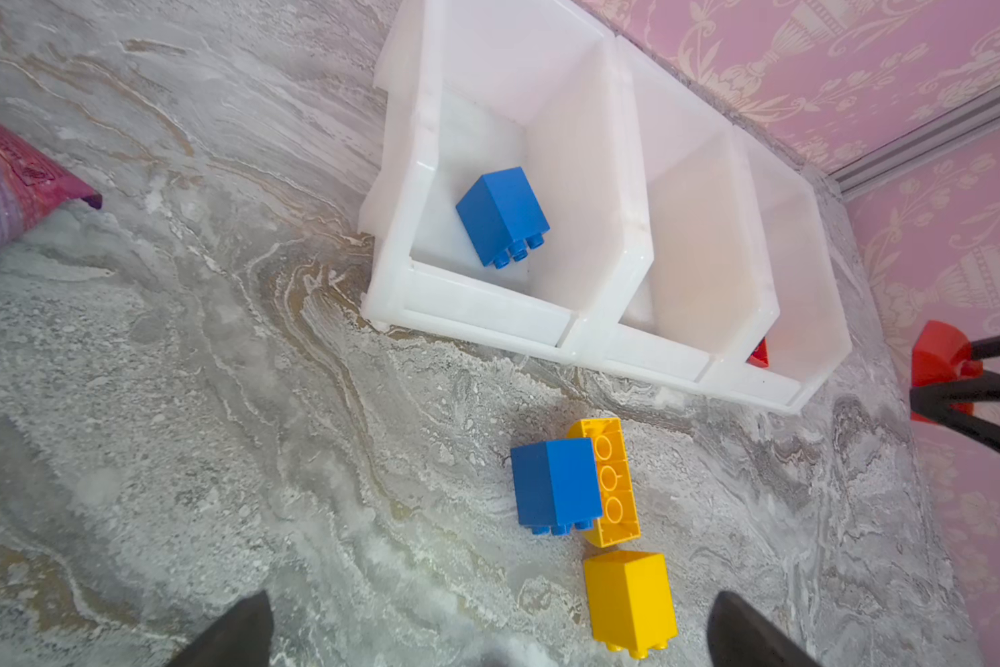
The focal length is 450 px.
(1) Measuring distance in pixels from the image's bottom edge, which of the blue brick seen at (555,472) or the blue lego seen at (502,214) is farther?
A) the blue brick
B) the blue lego
Solution: B
(2) To keep clear of the yellow lego seen at (626,578), should the operator jog the gripper to the left or right, as seen in the camera image?
A) left
B) right
Solution: A
